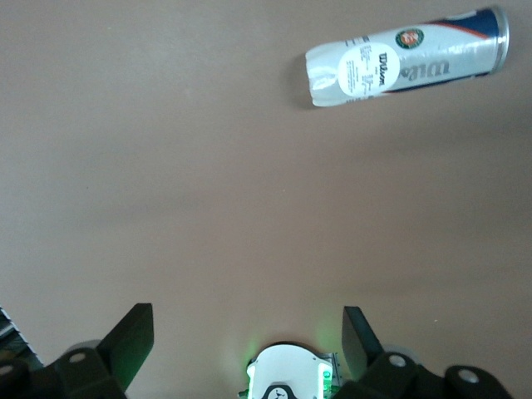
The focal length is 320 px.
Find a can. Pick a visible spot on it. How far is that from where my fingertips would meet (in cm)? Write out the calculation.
Where the fingertips would meet: pixel (248, 324), depth ≈ 16.4 cm
Can: pixel (438, 51), depth ≈ 35.4 cm
Forward = object depth - fingertip depth = 35.4 - 16.4 = 19.0 cm
Right of the fingertips ≈ 19.8 cm
Down from the fingertips ≈ -23.0 cm
Total distance = sqrt(forward^2 + right^2 + down^2) = sqrt(19.0^2 + 19.8^2 + (-23.0)^2) = 35.8 cm
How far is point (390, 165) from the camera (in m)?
0.489
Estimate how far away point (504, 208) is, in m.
0.494
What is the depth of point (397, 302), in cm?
59.7
